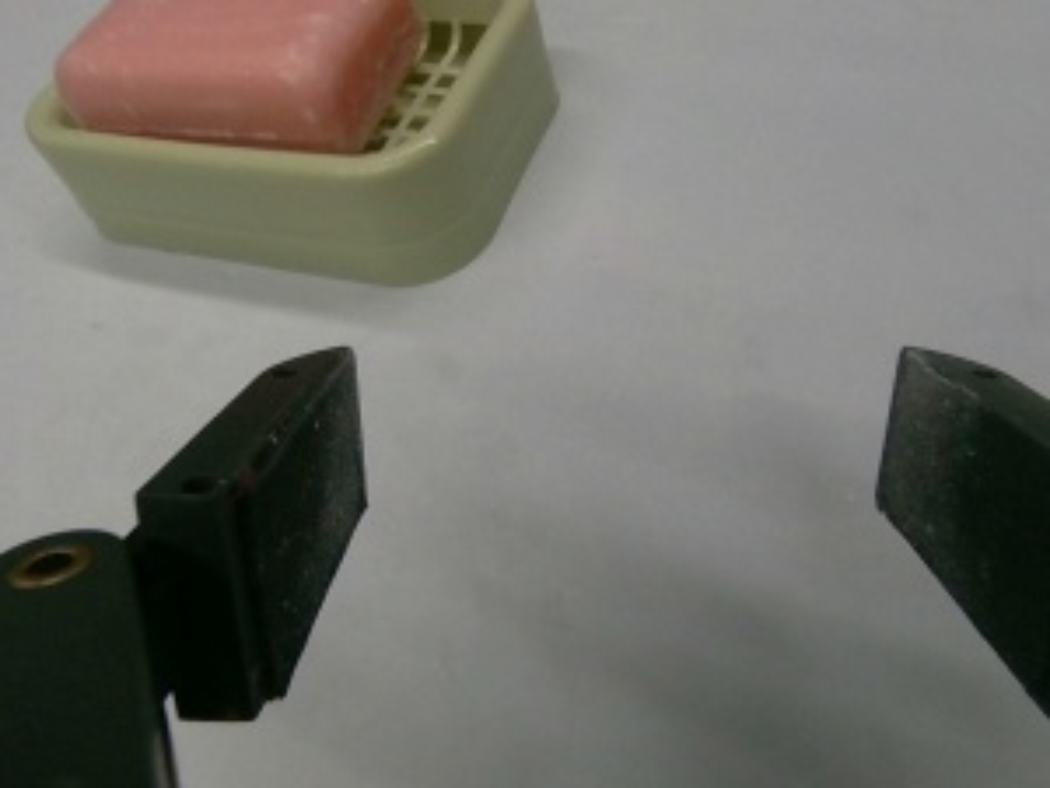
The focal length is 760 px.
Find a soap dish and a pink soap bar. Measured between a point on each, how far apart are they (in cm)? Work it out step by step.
Soap dish: pixel (386, 215), depth ~ 16.5 cm
Pink soap bar: pixel (243, 50), depth ~ 16.8 cm
Offset across the image ~ 5.0 cm
Depth offset = 16.8 - 16.5 = 0.3 cm
Straight-line distance = sqrt(offset across the image**2 + depth offset**2) = sqrt(5.0**2 + 0.3**2) = 5.0 cm
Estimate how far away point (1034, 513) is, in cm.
7.3
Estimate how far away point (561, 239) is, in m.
0.181
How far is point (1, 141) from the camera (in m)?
0.248
